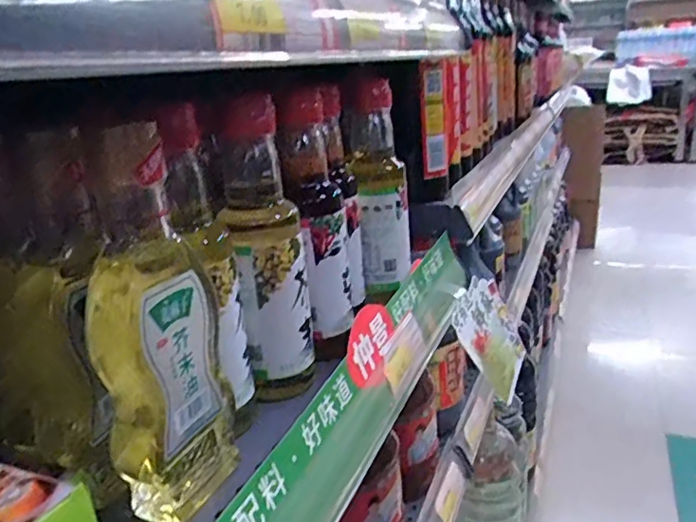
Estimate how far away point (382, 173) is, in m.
0.417
